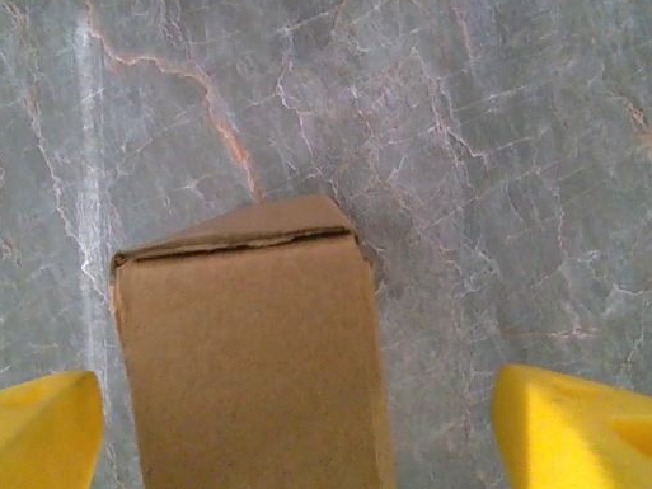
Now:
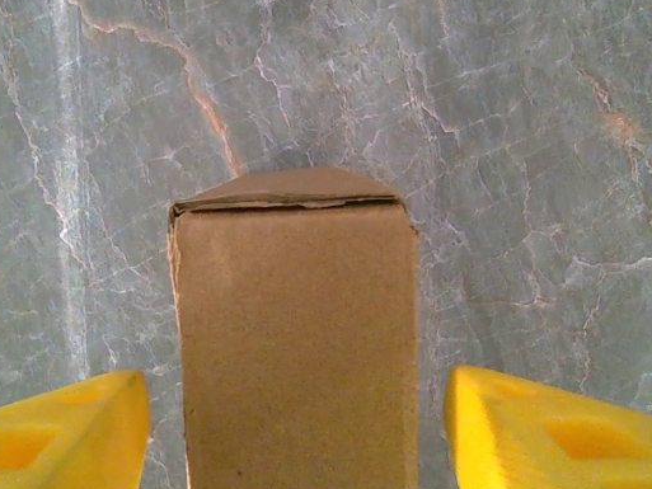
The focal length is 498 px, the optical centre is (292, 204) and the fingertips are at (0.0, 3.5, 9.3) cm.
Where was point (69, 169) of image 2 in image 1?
[91, 200]
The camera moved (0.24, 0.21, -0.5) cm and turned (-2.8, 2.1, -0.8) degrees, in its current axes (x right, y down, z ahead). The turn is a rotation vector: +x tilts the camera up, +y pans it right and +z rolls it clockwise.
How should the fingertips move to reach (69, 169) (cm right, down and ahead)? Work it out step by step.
Same point in image 1: (91, 200)
Lens distortion: small
With the camera's turn undone = (91, 200) rotated by (2.8, -2.1, 0.8) degrees = (69, 172)
Parallax in y = 172 - 169 = 3 px, too small to triangulate
Estimated depth ≈ 22.6 cm
Right of the camera = (x - centre x) * depth / focal length = (69 - 292) * 22.6 / 498 = -10.1 cm
Down from the camera = (y - centre y) * depth / focal length = (169 - 204) * 22.6 / 498 = -1.6 cm
From the fingertips = (right, down, depth) - fingertips = (-10.1, -1.6, 22.6) - (0.0, 3.5, 9.3) = (-10.1, -5.1, 13.3) cm
If I closed now, would that point be between the fingertips? no
